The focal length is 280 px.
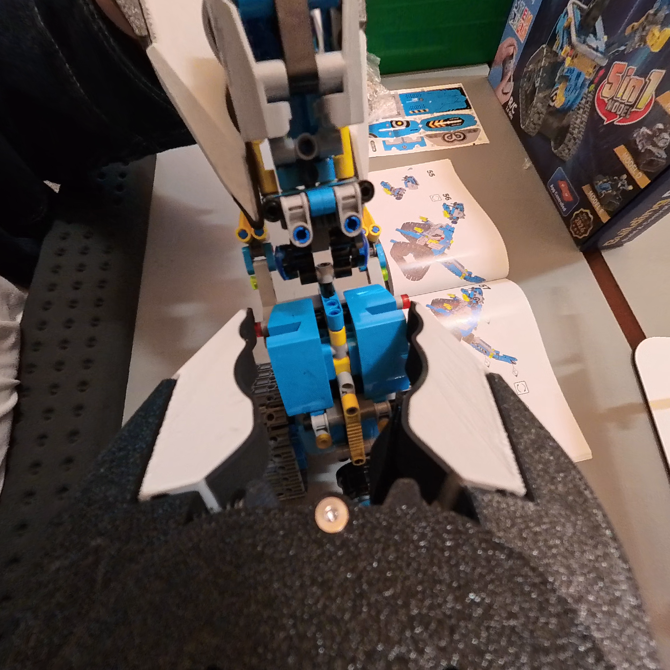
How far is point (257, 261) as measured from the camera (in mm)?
136

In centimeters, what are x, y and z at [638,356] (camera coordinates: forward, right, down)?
(27.2, 29.3, 2.1)

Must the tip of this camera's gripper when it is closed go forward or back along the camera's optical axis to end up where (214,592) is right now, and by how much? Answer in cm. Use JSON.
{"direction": "back", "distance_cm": 11.0}

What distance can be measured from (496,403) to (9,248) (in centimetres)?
43.1

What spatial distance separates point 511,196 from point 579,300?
0.149 metres

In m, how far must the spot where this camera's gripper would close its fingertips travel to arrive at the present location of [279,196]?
0.063

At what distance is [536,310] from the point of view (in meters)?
0.294

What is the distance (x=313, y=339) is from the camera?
118 mm

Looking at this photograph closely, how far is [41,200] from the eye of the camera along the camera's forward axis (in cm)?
29.5

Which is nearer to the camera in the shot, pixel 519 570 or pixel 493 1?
pixel 519 570

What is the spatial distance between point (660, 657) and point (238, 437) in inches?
13.77

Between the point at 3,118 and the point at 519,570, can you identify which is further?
the point at 3,118

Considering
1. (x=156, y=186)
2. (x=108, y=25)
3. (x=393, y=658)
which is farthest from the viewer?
(x=156, y=186)

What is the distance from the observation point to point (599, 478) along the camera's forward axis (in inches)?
9.40

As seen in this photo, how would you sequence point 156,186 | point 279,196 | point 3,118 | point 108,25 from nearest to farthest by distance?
point 279,196 → point 108,25 → point 3,118 → point 156,186

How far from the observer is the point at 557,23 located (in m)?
0.295

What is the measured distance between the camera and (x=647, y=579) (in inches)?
8.43

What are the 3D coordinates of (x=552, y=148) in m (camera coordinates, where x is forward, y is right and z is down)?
(0.328, 0.254, -0.218)

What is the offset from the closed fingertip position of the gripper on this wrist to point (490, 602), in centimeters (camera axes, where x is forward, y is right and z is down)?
(-11.1, 2.4, 5.5)

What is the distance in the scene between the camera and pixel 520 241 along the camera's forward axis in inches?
12.81

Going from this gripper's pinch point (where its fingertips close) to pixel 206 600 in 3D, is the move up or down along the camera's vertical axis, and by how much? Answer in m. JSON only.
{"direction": "down", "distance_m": 0.055}

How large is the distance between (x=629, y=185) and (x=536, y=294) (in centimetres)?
11.3

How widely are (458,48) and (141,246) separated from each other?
0.525m

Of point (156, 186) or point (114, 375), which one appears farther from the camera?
point (156, 186)

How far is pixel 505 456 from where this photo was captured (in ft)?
0.215

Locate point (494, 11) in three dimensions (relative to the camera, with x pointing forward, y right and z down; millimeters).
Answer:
(378, 215, -436)

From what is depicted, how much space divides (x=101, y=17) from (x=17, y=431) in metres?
0.306
